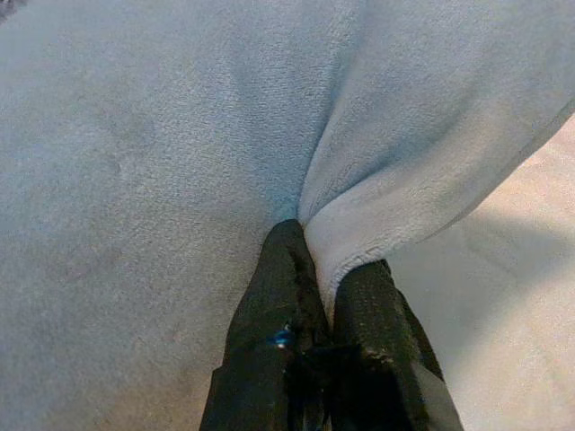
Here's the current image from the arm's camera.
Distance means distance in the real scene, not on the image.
The Euclidean distance from point (287,107) to point (291,278) measures 5.2 centimetres.
The range from the camera to point (120,145) is 9.2 centimetres.
Measured in 3D, the distance from point (67,223) to point (220,54) is 6.0 centimetres.
Relative to the camera, point (291,278) sits at a depth of 6.8 centimetres.
